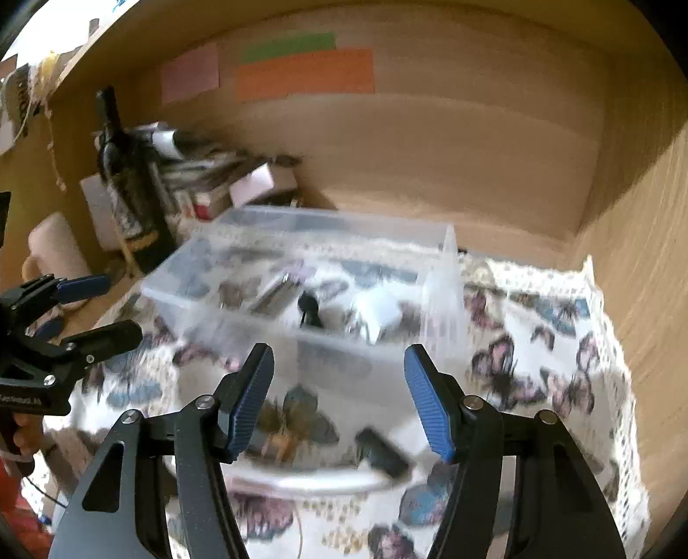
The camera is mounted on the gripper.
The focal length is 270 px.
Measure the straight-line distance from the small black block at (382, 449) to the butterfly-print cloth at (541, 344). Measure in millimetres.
189 mm

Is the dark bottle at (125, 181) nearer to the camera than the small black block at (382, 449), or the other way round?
the small black block

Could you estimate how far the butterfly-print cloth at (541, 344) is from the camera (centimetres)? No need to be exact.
21 cm

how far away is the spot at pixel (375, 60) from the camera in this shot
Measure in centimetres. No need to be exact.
25 cm

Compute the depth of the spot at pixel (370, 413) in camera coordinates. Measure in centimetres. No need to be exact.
18 cm

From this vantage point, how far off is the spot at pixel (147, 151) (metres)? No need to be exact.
0.27 m

